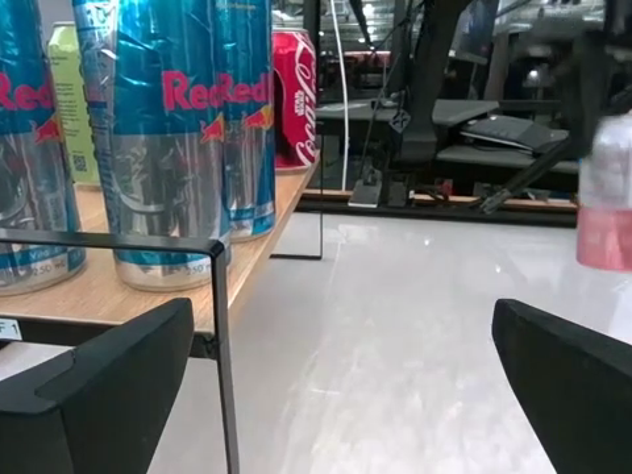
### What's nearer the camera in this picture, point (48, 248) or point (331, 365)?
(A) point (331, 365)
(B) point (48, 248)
B

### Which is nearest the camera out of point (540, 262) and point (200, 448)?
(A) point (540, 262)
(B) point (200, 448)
B

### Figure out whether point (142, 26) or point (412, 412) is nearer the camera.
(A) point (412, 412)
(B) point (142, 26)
B

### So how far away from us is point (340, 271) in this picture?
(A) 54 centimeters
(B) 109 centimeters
A

